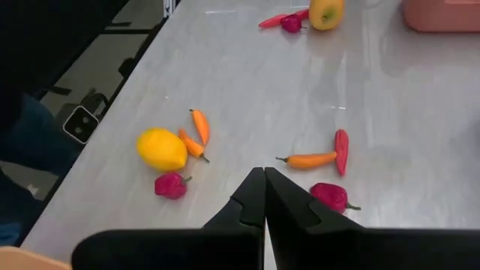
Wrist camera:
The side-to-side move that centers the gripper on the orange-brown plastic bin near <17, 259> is 19 cm to the left.
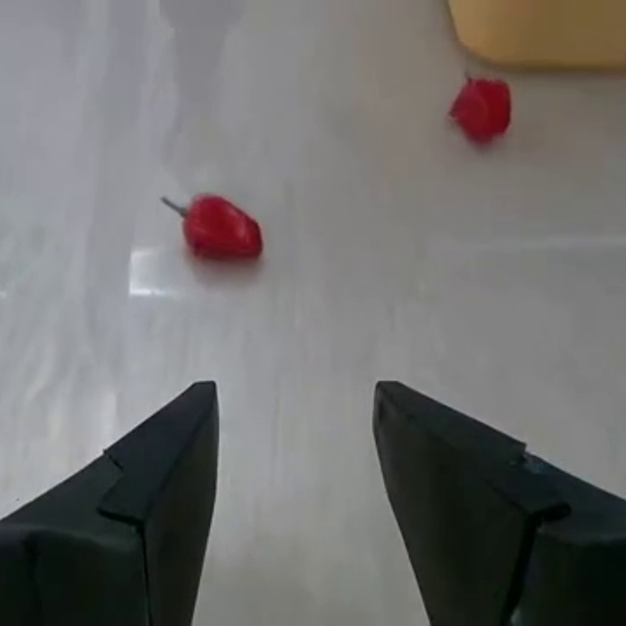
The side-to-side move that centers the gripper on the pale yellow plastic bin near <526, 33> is 15 cm to the right.
